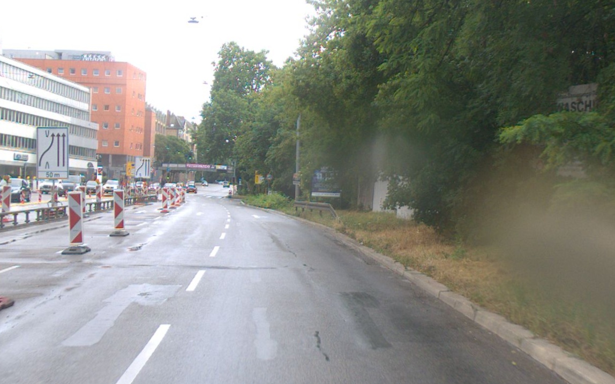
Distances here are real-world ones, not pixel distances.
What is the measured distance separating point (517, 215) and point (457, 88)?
316 centimetres

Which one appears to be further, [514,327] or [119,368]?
[514,327]

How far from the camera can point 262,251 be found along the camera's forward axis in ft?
64.3

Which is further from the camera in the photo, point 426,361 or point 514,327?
point 514,327

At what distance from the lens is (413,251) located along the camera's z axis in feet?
60.8

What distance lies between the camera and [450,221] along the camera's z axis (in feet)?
65.9

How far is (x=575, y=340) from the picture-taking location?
8104 mm

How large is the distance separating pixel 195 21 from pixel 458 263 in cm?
2959

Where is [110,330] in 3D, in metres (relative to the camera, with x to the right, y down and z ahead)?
(-2.02, 1.35, 8.89)

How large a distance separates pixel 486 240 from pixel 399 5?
5196 millimetres

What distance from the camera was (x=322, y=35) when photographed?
4279cm

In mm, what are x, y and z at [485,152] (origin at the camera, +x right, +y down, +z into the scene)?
(4093, -856, 19891)

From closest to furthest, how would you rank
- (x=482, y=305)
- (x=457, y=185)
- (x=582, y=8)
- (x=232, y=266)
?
(x=482, y=305), (x=582, y=8), (x=232, y=266), (x=457, y=185)

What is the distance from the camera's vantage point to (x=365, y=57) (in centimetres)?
2327

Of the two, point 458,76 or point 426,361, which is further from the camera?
point 458,76

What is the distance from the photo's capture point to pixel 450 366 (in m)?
7.51

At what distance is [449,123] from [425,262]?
3.14m

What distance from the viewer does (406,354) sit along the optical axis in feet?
26.3

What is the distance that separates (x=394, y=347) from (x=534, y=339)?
52.3 inches

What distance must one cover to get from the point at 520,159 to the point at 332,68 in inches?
488

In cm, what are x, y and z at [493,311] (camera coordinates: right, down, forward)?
(215, 132, 1002)

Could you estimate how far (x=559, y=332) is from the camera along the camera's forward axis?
8.29 meters

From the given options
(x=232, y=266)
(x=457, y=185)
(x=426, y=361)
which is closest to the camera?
(x=426, y=361)
